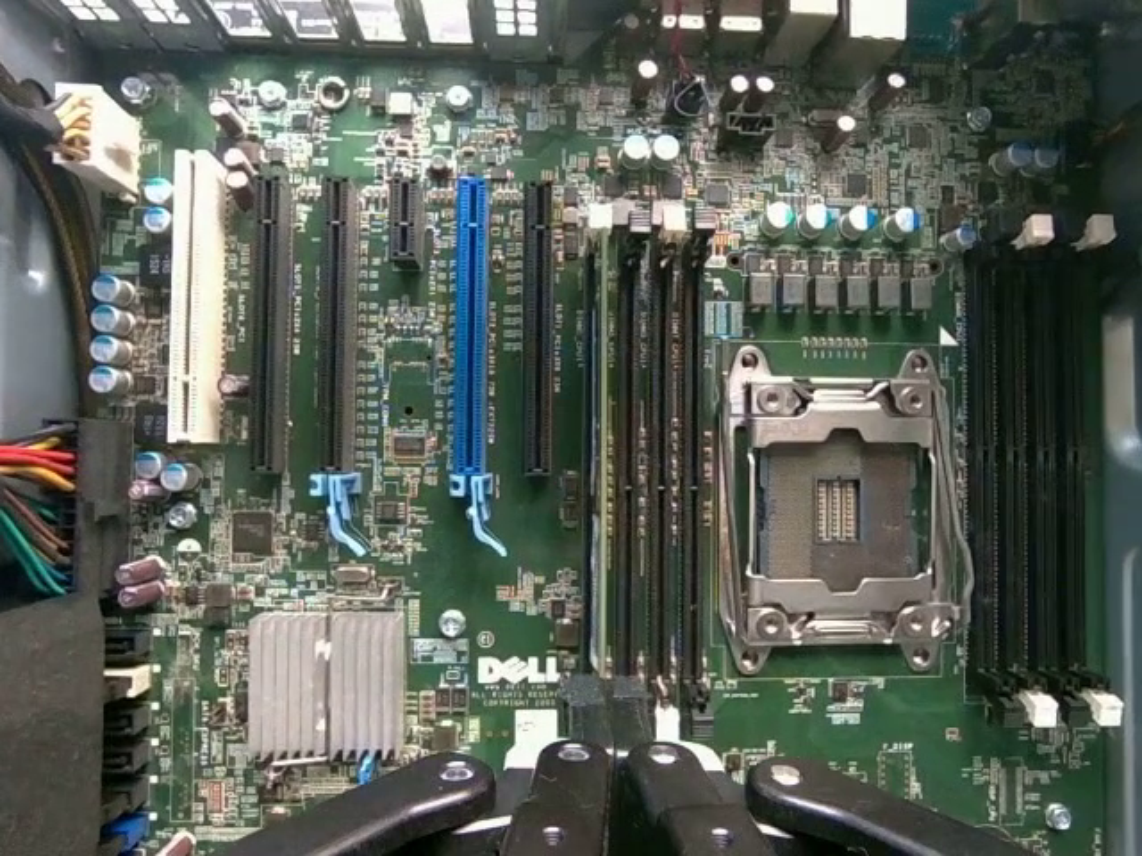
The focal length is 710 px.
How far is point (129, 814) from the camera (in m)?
0.210
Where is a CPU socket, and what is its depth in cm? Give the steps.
Location: (834, 494)
Edge pixels: (835, 379), (838, 645)
Size in pixels = sqrt((838 - 835)^2 + (645 - 379)^2) = 266 px
Actual size: about 8.4 cm
Distance from the camera = focal length * actual size / size in pixels = 710 * 8.4 / 266 = 22.4 cm
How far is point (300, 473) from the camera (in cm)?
21.8
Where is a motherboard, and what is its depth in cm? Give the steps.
Location: (537, 375)
Edge pixels: (136, 444), (980, 446)
Size in pixels = sqrt((980 - 136)^2 + (446 - 444)^2) = 844 px
Actual size: about 26.7 cm
Distance from the camera = focal length * actual size / size in pixels = 710 * 26.7 / 844 = 22.5 cm
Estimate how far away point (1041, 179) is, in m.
0.234
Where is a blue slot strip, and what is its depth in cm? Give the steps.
Location: (470, 480)
Edge pixels: (460, 177), (479, 540)
Size in pixels = sqrt((479 - 460)^2 + (540 - 177)^2) = 363 px
Actual size: about 11.0 cm
Distance from the camera = focal length * actual size / size in pixels = 710 * 11.0 / 363 = 21.5 cm
